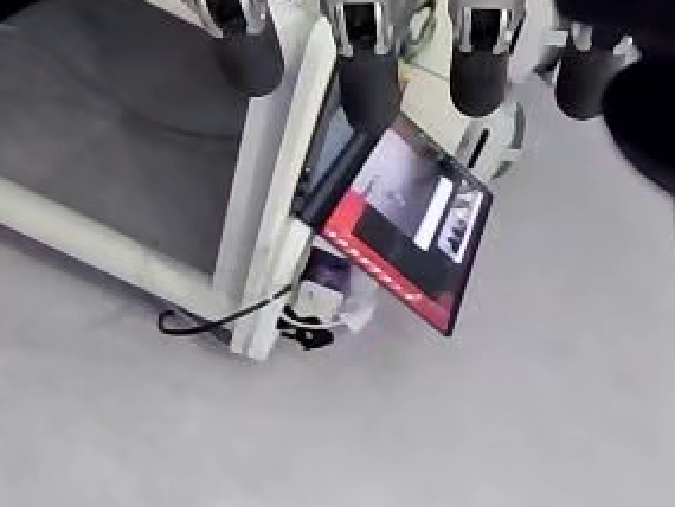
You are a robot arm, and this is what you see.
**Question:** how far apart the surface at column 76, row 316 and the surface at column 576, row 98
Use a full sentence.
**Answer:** Taking depth into account, the surface at column 76, row 316 and the surface at column 576, row 98 are 33.9 in apart.

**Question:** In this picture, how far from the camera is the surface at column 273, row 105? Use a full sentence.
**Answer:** Judging by eye, the surface at column 273, row 105 is 27.3 in from the camera.

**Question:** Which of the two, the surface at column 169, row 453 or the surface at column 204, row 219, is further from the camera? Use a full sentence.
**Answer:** In terms of distance to the camera, between the surface at column 169, row 453 and the surface at column 204, row 219 the larger belongs to the surface at column 204, row 219.

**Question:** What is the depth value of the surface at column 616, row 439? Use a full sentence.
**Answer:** The distance from the camera to the surface at column 616, row 439 is 38.4 in.

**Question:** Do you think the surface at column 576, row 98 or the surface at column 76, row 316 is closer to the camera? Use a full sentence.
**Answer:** Between the surface at column 76, row 316 and the surface at column 576, row 98, the nearer to the camera turns out to be the surface at column 576, row 98.

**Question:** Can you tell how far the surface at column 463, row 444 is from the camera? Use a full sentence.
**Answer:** Along the camera's viewing axis, the surface at column 463, row 444 is 36.1 in out.

